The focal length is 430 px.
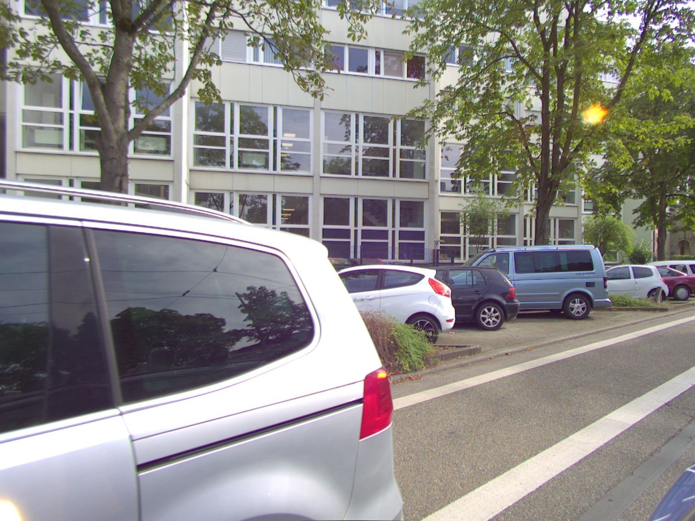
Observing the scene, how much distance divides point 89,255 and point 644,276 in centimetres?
1863

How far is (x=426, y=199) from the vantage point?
66.3 ft

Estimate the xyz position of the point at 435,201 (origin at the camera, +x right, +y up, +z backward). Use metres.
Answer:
(4.18, 2.66, -20.16)

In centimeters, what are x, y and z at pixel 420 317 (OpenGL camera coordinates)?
(131, -97, -755)

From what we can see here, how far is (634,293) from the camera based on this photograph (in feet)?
51.6

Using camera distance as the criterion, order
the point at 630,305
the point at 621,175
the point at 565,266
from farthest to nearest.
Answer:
the point at 621,175 > the point at 630,305 > the point at 565,266

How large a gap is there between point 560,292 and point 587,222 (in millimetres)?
21849

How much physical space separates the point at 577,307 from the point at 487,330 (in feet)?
12.0

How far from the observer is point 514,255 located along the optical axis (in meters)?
11.8

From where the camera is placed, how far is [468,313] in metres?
9.70

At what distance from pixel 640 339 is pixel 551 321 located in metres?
2.51

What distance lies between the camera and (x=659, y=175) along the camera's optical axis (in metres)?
19.6

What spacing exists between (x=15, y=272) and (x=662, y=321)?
13246 mm

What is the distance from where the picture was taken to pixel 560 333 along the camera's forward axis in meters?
8.60

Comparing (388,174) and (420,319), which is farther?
(388,174)

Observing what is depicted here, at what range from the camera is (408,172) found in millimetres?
21292

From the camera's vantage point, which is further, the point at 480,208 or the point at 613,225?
the point at 613,225

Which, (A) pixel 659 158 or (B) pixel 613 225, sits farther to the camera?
(B) pixel 613 225

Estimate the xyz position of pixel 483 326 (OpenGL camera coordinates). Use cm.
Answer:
(317, -147, -993)

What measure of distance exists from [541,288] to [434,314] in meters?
5.24

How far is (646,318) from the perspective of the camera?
11.2 m

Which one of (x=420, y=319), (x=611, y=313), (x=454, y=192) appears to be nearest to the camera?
(x=420, y=319)

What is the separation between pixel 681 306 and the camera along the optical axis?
1371cm
